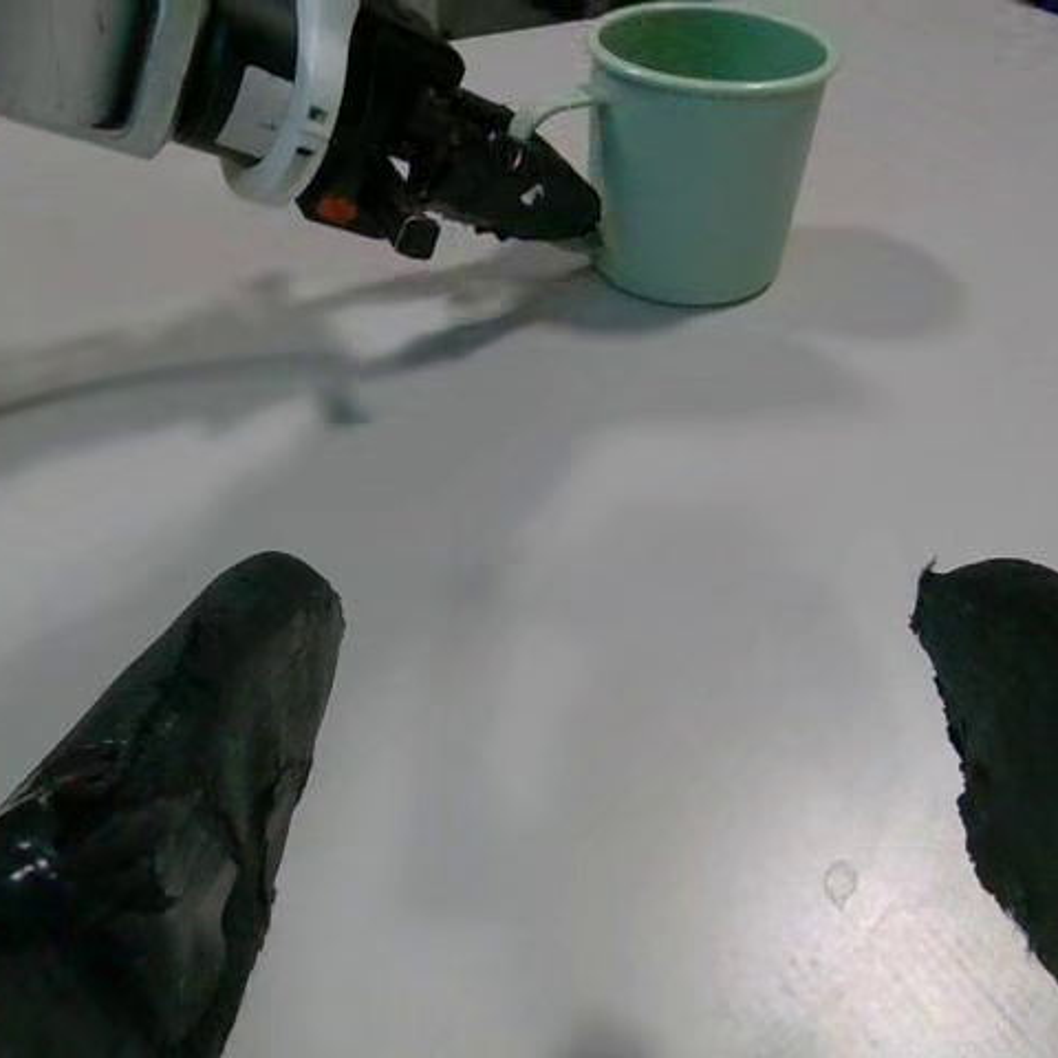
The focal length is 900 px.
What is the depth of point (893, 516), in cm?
25.8
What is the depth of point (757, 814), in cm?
19.5
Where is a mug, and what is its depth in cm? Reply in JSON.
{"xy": [699, 98], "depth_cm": 28.1}
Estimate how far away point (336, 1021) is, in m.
0.17
